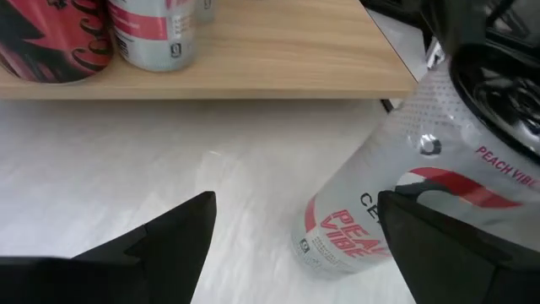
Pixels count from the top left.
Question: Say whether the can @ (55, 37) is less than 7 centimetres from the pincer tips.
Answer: nope

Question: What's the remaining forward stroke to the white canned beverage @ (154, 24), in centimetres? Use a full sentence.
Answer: The approach depth from the fingertips to the white canned beverage @ (154, 24) is about 9.2 centimetres.

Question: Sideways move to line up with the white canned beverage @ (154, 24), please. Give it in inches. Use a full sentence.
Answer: The side-to-side move that centers the gripper on the white canned beverage @ (154, 24) is 3.3 inches left.

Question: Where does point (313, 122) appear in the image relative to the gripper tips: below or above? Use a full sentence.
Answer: In the image, point (313, 122) is above the gripper tips.

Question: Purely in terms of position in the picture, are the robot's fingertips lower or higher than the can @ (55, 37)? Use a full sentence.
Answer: In the picture, the robot's fingertips appear lower than the can @ (55, 37).

